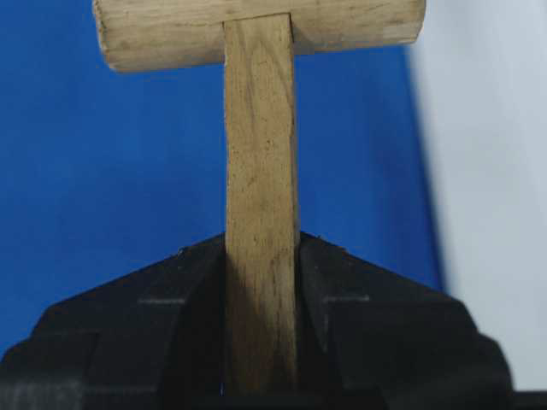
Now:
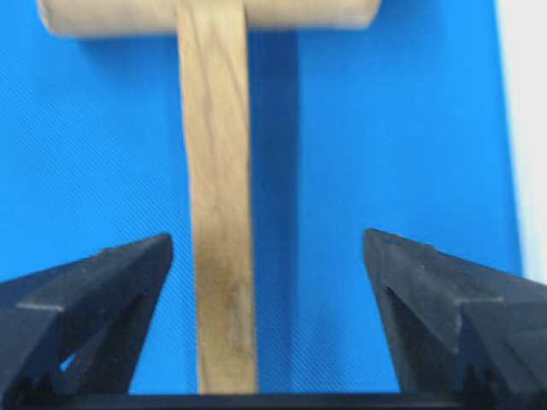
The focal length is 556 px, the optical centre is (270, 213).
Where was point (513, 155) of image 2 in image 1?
[413, 103]
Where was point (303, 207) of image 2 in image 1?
hidden
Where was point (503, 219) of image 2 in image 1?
[408, 143]
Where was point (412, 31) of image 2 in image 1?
hidden
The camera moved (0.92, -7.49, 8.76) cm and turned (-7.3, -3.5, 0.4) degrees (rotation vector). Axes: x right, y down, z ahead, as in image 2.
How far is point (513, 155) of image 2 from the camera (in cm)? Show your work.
Match in image 1: (413, 103)
Lens distortion: small
With the camera's turn undone = (413, 103) rotated by (7.3, 3.5, -0.4) degrees = (455, 23)
Shift in y = 23 - 155 = -132 px
Pixels from centre = 23 - 213 = -190 px
Depth = (focal length * move down - pixels from centre * move ahead) / shift = (556 * (-7.49) - (-190) * 8.76) / (-132) = (-4164.44 - (-1664.4)) / (-132) = -2500.04 / (-132) = 18.9 cm
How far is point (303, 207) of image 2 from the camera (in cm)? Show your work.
Match in image 1: hidden, so can't triangulate
Depth by eye: about 19.1 cm
